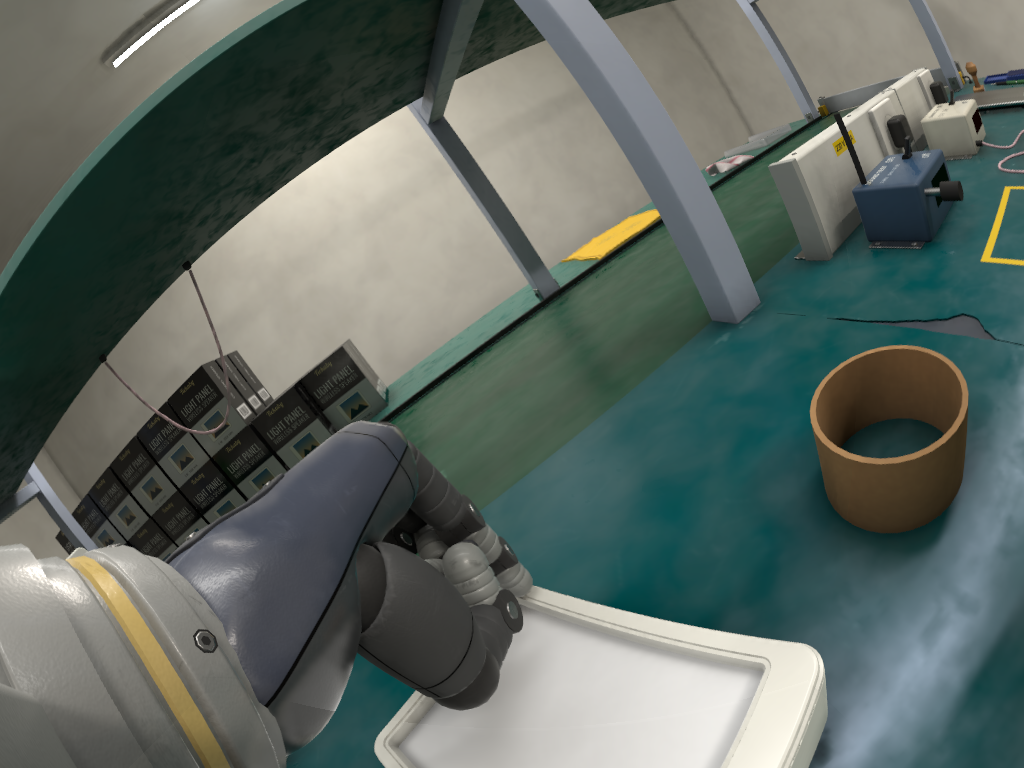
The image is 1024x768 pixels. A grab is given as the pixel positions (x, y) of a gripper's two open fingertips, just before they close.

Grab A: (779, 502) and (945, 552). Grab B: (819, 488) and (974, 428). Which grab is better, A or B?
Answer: B

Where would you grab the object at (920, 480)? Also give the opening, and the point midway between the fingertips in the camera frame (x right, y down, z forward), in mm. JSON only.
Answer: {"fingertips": [[813, 454], [972, 432]], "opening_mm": 90, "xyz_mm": [186, 30, 156]}

